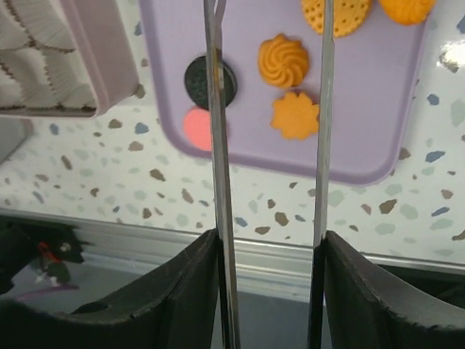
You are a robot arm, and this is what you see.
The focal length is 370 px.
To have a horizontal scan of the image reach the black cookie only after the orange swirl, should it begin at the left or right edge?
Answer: Right.
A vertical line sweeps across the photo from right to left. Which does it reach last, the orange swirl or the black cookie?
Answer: The black cookie.
